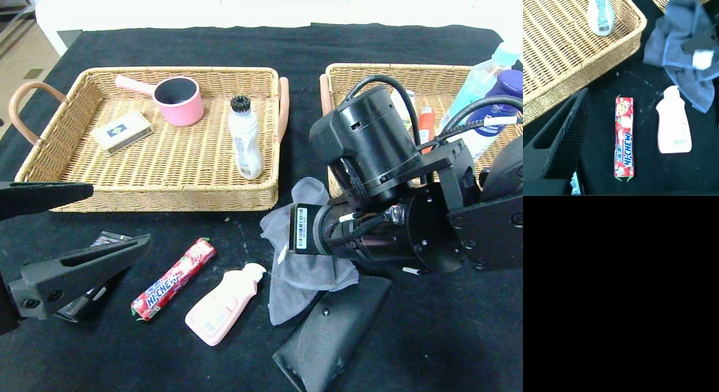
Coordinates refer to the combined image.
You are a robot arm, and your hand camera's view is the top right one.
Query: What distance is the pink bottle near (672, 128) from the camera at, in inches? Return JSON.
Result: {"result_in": 10.9}
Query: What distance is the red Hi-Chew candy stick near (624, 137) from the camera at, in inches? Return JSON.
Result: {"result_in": 11.0}
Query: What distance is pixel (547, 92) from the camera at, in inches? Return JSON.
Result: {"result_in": 10.2}
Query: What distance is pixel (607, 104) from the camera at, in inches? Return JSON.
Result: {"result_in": 12.4}
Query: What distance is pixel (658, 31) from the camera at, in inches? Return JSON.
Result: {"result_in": 13.2}
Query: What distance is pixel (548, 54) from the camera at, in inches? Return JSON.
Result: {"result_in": 13.2}
